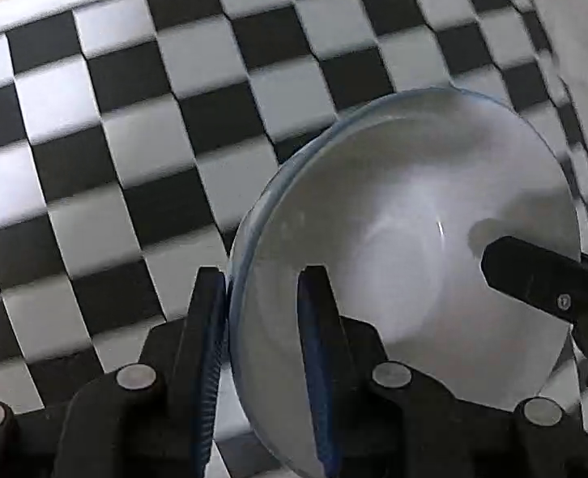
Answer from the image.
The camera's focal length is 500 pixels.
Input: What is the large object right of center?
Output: It is a white bowl with a bluish rim.
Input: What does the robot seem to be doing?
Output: It seems to be gripping or releasing a bowl by its rim.
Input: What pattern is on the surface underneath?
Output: It has a black and white checkered pattern.
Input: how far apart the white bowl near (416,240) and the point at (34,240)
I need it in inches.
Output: about 8 inches
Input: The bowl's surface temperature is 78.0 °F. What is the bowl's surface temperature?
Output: The bowl's surface temperature is 78.0 °F.
